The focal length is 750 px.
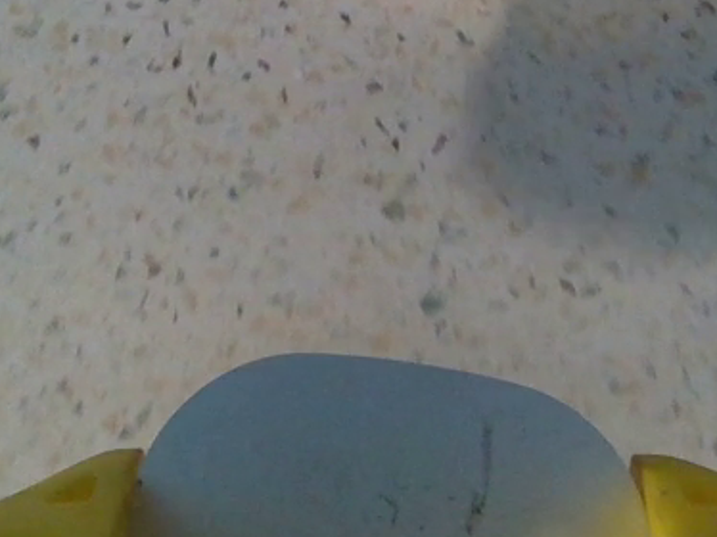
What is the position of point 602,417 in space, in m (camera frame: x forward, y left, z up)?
(0.125, -0.041, -0.025)

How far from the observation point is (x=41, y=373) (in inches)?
5.15

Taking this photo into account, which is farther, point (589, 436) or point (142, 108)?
point (142, 108)

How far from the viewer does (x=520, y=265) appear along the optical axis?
12.9cm

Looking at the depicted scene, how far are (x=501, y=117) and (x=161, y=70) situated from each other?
0.203 feet

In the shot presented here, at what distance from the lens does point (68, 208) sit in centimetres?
13.4

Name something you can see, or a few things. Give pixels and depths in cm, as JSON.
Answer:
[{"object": "white pebble-shaped charging case", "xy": [384, 507], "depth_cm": 7.9}]

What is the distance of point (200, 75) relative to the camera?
0.444 feet

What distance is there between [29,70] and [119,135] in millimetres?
22

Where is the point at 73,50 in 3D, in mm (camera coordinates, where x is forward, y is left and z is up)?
(137, 52, 40)

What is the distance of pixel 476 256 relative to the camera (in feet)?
0.424

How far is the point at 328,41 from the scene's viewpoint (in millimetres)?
135

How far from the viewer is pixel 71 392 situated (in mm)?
130

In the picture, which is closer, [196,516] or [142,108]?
[196,516]

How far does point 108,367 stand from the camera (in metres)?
0.130

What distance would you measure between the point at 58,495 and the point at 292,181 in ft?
0.218

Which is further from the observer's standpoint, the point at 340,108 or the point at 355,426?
the point at 340,108

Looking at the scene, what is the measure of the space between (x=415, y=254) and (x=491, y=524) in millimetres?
59
